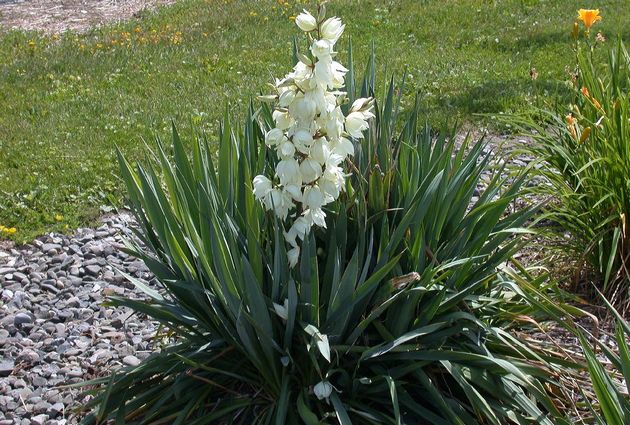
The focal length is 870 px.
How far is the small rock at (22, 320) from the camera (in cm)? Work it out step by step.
Opposite edges: (13, 320), (32, 319)
Actual size ≈ 10.5 cm
Apparent size = √((32 - 13)² + (320 - 319)²) = 19 px
Depth = focal length · actual size / apparent size = 870 · 10.5 / 19 = 480.8 cm
